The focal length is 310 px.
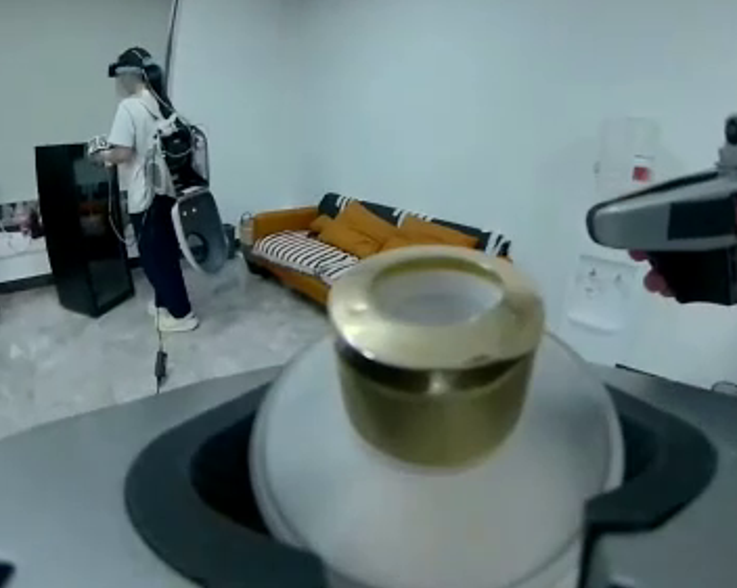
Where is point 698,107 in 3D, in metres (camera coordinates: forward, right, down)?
(0.790, 1.508, -0.772)

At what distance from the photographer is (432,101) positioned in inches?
69.34

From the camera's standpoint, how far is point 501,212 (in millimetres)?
1712

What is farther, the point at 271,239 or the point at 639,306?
the point at 271,239

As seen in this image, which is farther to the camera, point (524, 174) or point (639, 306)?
point (524, 174)

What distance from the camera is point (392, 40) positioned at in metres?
1.795

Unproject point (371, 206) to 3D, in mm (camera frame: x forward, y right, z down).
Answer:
(2361, 12, -664)

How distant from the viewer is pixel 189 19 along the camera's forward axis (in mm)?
2015

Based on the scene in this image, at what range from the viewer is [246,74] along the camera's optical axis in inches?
101.31

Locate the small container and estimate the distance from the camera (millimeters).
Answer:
(436, 417), 66 millimeters

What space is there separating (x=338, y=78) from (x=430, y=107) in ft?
3.337

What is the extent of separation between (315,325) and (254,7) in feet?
9.867

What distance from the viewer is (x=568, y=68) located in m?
1.138

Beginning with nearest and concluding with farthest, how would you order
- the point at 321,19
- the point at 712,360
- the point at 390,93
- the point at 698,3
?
the point at 698,3
the point at 712,360
the point at 390,93
the point at 321,19

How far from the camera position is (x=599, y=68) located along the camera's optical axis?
1.030 meters

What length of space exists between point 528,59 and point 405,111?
924 millimetres

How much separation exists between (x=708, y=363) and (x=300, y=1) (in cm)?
435.3

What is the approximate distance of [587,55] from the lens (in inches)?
41.09
